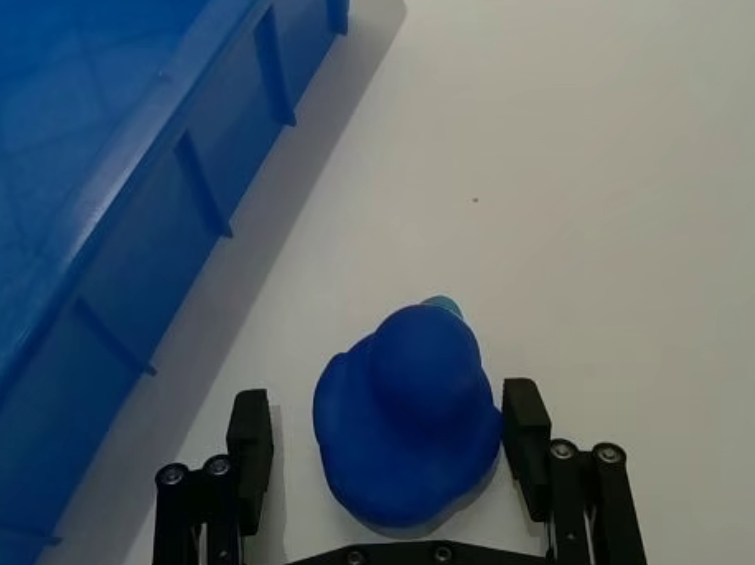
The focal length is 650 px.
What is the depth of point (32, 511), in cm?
15.1
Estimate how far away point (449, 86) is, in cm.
23.6
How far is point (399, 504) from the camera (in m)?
0.15
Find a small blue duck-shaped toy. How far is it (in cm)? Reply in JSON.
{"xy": [407, 419], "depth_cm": 14.3}
